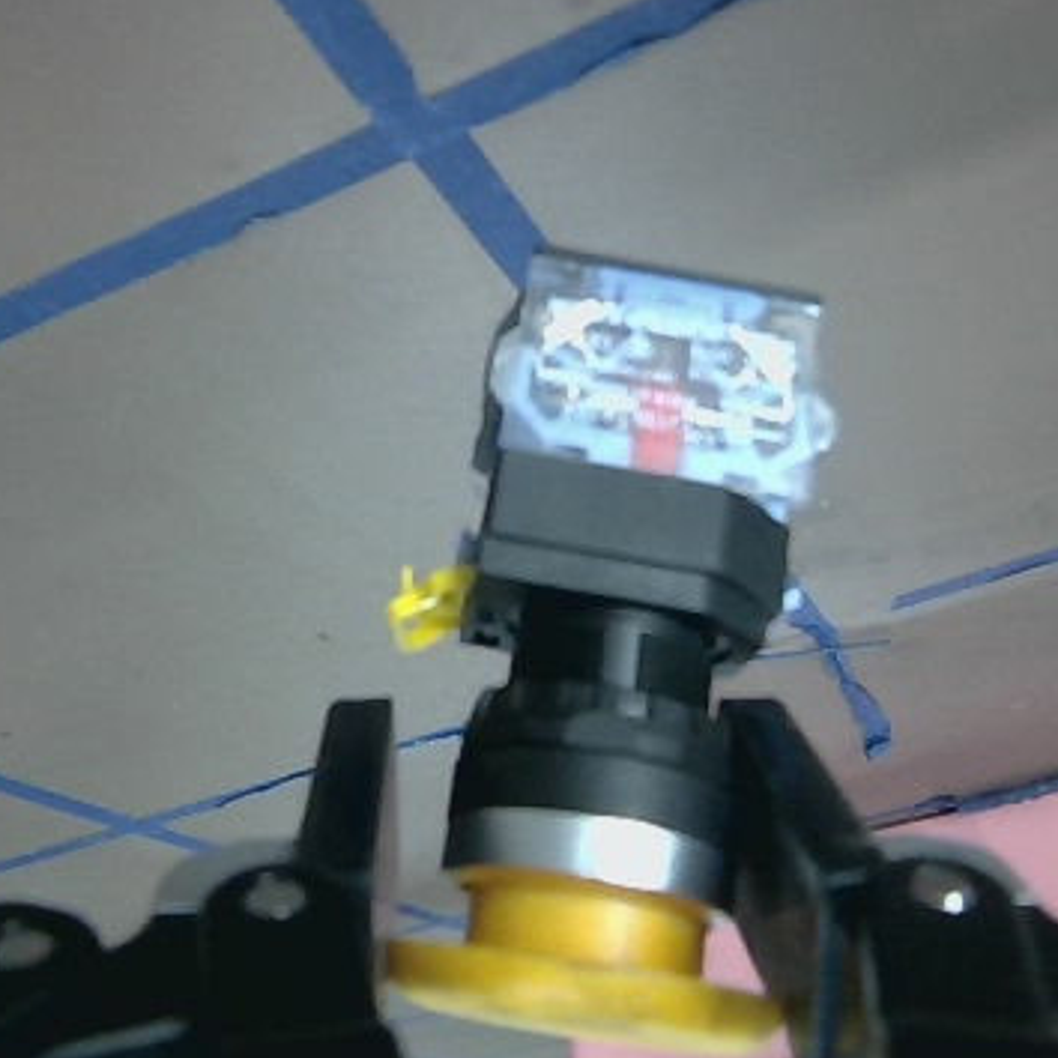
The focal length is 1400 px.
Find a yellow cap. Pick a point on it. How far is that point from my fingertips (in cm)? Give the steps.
Where the fingertips would meet: at (560, 756), depth ~ 15.9 cm
Yellow cap: at (566, 957), depth ~ 12.8 cm
Forward = object depth - fingertip depth = 12.8 - 15.9 = -3.1 cm
Right of the fingertips ~ -0.2 cm
Down from the fingertips ~ 1.1 cm
Total distance = sqrt(forward**2 + right**2 + down**2) = sqrt((-3.1)**2 + (-0.2)**2 + 1.1**2) = 3.3 cm
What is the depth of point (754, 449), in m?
0.145
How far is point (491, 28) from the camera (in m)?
0.195
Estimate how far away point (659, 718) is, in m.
0.134
